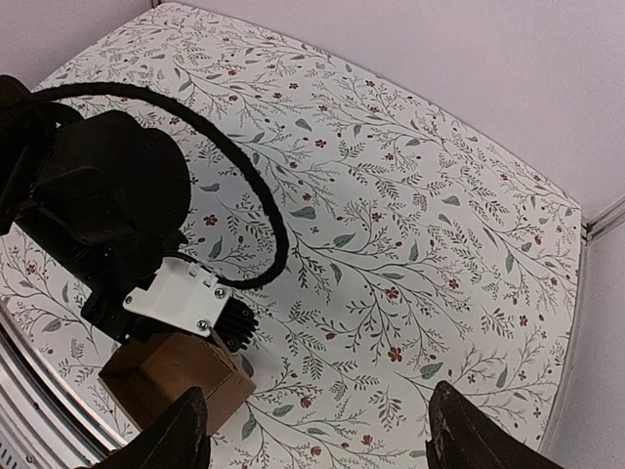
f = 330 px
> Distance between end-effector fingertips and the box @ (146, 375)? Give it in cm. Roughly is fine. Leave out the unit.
30
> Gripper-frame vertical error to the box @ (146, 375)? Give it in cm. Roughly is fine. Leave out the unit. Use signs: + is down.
19
